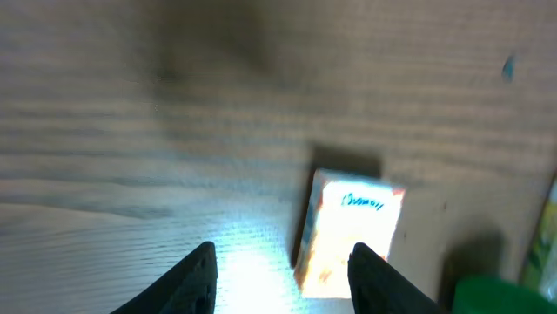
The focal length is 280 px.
[request] Report fingertip-to-green packet at (540,265) range.
[reply] approximately 265 mm
